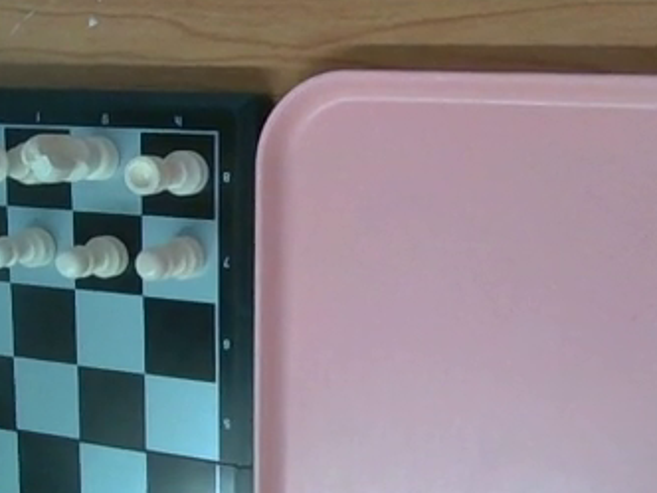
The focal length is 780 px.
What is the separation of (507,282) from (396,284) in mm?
41

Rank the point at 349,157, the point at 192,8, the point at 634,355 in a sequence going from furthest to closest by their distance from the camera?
the point at 192,8 → the point at 349,157 → the point at 634,355

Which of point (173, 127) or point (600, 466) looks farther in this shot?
point (173, 127)

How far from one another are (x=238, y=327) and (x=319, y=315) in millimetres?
31

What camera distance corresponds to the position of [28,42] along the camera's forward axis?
1.111 feet

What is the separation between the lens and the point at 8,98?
0.327 meters

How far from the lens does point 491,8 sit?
0.871 ft

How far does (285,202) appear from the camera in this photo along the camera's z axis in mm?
297

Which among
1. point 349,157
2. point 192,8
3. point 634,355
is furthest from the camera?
point 192,8

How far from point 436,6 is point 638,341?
136mm

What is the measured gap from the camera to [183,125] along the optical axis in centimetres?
29.7

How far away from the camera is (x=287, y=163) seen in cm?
29.4

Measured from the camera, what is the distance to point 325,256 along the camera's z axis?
29.5 centimetres

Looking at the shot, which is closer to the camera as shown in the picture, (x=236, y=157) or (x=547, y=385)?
(x=547, y=385)

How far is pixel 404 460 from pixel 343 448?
0.025 metres

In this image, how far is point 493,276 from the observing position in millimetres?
273

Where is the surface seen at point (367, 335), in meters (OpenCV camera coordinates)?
(0.015, 0.034, 0.293)

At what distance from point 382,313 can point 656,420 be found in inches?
4.13

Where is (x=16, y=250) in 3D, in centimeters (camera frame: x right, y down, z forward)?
(-11.8, 0.2, 31.0)

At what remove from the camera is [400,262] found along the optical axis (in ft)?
0.935

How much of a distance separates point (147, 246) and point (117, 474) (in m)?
0.097

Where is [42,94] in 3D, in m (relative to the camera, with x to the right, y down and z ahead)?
(-0.111, -0.060, 0.321)

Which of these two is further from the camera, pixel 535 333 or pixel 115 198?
pixel 115 198
